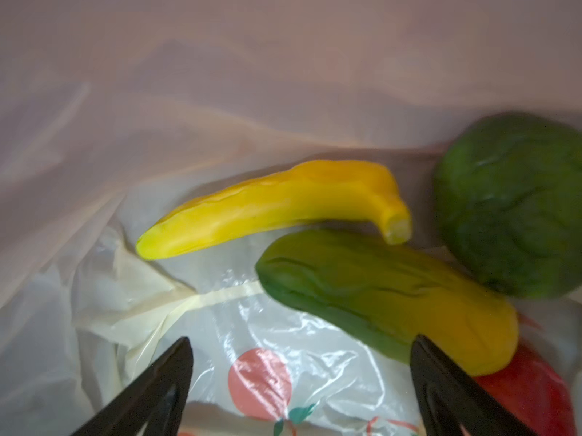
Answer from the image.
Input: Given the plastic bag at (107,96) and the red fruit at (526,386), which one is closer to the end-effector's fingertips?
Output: The red fruit.
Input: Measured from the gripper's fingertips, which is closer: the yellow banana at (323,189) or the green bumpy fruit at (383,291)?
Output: The green bumpy fruit.
